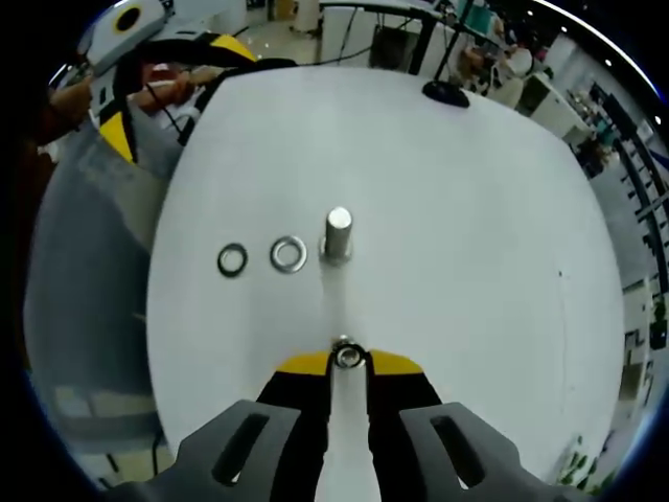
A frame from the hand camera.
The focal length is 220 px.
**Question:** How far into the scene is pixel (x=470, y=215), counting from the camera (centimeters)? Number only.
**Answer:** 23.8

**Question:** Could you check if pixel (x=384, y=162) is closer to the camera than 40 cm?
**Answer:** yep

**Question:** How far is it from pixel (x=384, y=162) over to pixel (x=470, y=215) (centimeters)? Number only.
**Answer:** 12.6

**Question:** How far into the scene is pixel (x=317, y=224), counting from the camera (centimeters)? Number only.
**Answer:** 21.6

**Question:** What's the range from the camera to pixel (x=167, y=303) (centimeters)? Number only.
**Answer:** 17.5

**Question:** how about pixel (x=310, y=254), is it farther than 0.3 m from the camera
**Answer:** nope

